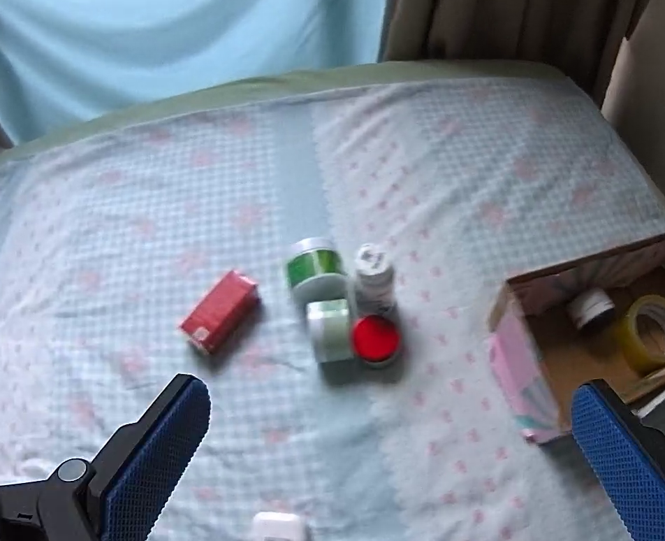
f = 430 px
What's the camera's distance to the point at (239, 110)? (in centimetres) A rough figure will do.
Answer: Close to 74 centimetres.
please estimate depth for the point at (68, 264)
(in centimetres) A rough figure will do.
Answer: Approximately 59 centimetres.
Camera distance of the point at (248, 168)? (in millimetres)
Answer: Depth: 668 millimetres.
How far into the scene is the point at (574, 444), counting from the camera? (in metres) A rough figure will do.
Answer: Around 0.41 metres.
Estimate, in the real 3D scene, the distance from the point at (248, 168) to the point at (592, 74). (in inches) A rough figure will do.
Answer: I'd say 33 inches.
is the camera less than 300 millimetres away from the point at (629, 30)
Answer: no
